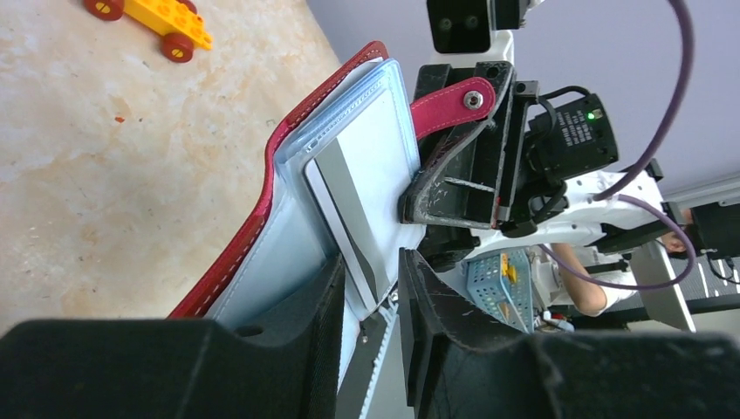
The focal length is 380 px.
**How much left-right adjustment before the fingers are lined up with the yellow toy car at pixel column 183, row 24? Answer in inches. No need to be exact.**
Left 7 in

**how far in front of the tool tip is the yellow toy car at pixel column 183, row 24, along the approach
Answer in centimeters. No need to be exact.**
Around 28 cm

